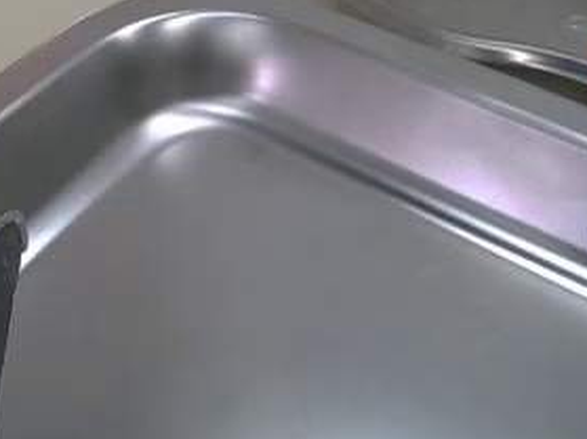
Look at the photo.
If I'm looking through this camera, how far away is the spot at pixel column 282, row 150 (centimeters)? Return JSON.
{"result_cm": 21.3}
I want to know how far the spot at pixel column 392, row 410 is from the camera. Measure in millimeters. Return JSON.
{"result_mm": 172}
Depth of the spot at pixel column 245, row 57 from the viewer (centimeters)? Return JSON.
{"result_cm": 21.3}
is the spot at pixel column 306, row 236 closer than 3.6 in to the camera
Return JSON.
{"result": false}
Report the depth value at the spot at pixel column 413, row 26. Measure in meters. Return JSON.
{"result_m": 0.216}
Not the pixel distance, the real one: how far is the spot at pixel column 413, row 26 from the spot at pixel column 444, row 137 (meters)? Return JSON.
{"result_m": 0.036}
